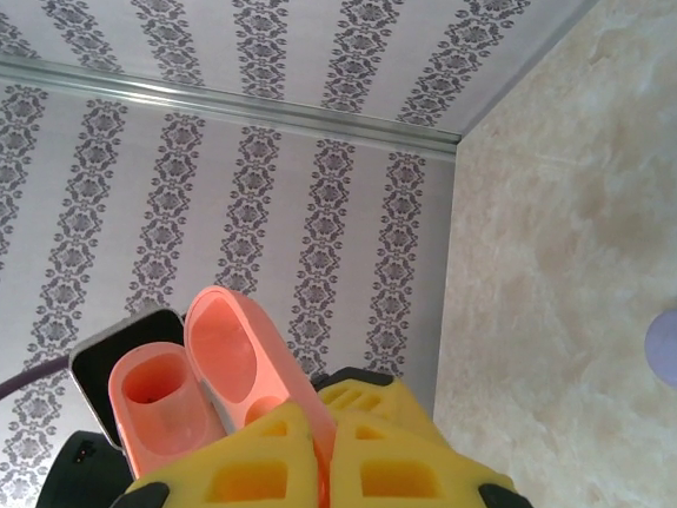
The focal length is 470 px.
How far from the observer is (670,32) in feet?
1.161

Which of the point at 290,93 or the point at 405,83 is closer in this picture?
the point at 405,83

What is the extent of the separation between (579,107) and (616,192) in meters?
0.115

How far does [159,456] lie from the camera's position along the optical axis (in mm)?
112

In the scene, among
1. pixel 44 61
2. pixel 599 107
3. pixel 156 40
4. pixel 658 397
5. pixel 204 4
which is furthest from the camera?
pixel 44 61

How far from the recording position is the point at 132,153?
78.7 centimetres

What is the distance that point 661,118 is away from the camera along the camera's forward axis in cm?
35.0

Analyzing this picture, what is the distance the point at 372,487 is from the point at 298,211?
75.4cm

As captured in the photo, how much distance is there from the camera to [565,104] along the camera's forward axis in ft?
1.574

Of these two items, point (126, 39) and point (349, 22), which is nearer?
point (349, 22)

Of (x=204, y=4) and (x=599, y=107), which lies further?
(x=204, y=4)

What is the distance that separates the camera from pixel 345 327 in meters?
0.792

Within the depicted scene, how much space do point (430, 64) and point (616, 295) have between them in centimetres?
42.0

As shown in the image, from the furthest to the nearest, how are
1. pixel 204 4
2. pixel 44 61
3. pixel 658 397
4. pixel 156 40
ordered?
pixel 44 61, pixel 156 40, pixel 204 4, pixel 658 397

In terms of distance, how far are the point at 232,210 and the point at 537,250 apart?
1.646 ft

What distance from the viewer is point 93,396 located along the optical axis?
16.1cm

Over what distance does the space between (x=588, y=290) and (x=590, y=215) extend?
0.221 ft

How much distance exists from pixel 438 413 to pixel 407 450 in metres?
0.671

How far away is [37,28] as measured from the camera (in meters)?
0.678

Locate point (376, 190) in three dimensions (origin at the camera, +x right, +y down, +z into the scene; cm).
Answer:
(6.7, -11.4, 83.9)

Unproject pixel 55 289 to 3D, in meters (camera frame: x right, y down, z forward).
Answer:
(-0.460, 0.058, 0.734)

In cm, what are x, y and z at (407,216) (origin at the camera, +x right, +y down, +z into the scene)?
(12.4, -6.8, 83.9)

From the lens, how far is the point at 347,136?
0.838 m
